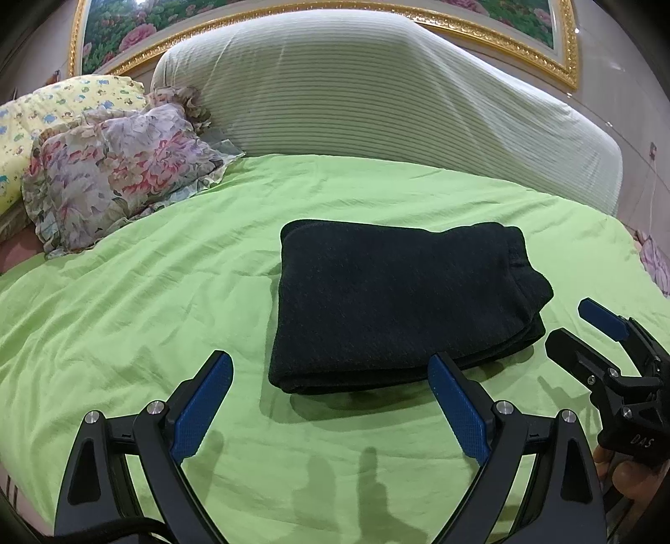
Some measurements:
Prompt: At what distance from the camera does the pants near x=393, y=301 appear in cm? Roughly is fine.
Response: roughly 17 centimetres

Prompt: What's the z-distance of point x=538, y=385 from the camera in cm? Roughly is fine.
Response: roughly 17 centimetres

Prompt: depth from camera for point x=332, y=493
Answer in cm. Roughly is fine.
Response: roughly 12 centimetres

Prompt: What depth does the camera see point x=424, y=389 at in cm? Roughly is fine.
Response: roughly 18 centimetres

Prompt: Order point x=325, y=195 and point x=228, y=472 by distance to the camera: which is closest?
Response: point x=228, y=472

